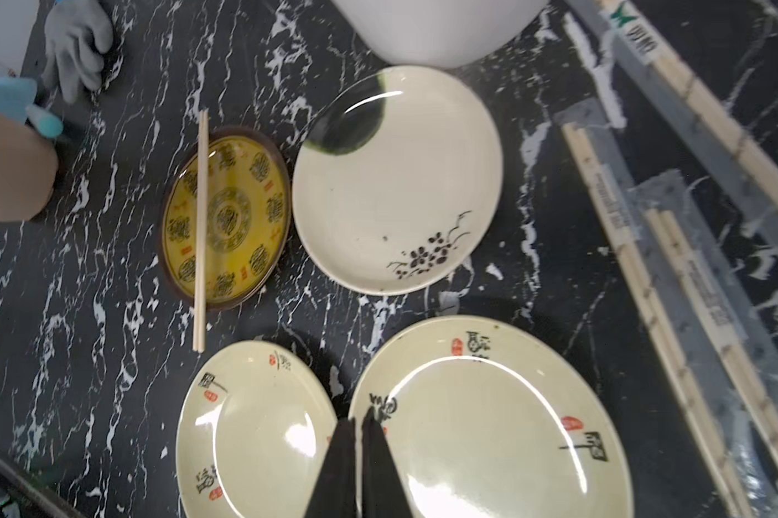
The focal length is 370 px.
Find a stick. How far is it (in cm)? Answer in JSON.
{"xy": [203, 124], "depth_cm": 33.5}
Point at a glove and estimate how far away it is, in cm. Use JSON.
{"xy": [77, 30], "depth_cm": 44.7}
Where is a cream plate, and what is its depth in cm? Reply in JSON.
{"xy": [502, 438], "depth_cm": 21.5}
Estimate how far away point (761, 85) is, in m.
0.193
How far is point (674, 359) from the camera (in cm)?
19.0
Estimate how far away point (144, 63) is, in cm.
42.5
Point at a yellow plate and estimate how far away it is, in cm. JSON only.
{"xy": [247, 168], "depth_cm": 33.0}
